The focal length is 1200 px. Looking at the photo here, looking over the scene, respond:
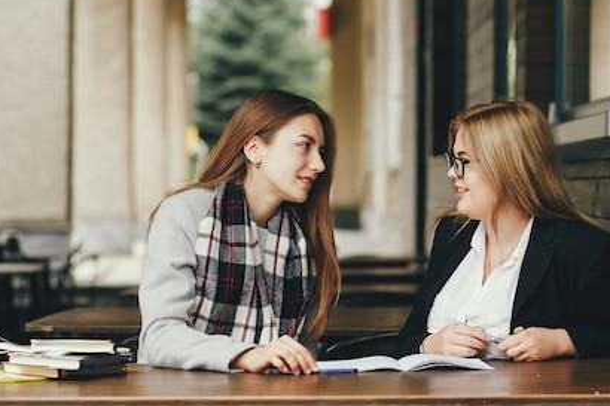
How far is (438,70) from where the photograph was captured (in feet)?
29.7

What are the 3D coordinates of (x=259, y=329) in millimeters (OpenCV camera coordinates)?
(-119, 334, 3186)

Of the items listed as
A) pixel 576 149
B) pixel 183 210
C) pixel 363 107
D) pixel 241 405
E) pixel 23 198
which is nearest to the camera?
pixel 241 405

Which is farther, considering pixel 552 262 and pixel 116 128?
pixel 116 128

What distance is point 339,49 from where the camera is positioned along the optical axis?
77.2ft

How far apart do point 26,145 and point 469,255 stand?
9856 millimetres

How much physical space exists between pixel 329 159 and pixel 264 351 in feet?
2.44

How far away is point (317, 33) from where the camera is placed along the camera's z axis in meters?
26.0

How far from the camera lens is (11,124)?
12.8 meters

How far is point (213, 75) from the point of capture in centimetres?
4039

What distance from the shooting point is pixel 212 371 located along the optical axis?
284cm

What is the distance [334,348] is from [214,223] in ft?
2.64

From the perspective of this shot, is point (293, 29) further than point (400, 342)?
Yes

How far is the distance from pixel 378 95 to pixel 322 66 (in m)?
36.0

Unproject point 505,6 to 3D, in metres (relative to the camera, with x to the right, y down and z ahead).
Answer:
(1.11, -1.09, 6.63)

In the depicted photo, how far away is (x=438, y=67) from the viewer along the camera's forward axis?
9064 millimetres

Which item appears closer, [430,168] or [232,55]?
[430,168]

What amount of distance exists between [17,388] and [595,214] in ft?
8.01

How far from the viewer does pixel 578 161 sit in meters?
4.57

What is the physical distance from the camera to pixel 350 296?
597 centimetres

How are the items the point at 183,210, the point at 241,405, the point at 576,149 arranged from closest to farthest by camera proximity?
the point at 241,405, the point at 183,210, the point at 576,149

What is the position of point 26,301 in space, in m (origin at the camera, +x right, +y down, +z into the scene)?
(-2.80, 0.99, 12.26)

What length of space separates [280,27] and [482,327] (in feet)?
121
